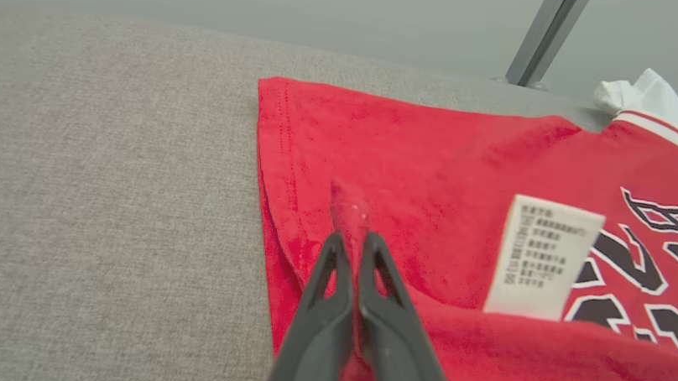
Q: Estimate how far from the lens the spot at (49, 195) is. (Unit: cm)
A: Approx. 19.0cm.
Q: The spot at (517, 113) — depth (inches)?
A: Approx. 12.4in.
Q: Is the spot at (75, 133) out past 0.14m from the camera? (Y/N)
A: Y.
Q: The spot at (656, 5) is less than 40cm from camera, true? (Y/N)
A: N.
